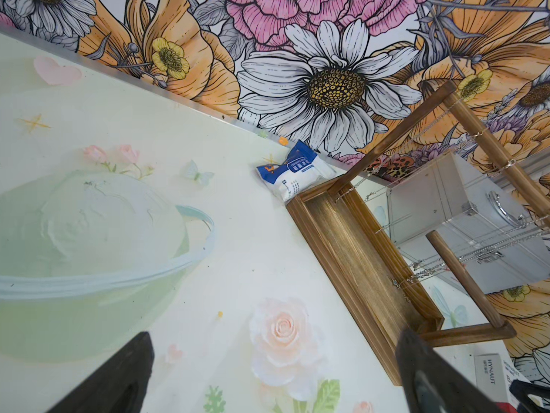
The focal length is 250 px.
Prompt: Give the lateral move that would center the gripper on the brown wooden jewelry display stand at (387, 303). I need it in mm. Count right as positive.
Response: 194

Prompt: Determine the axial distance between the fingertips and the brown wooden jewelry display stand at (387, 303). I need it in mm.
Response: 257

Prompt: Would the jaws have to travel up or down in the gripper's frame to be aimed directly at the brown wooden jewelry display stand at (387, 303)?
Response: down

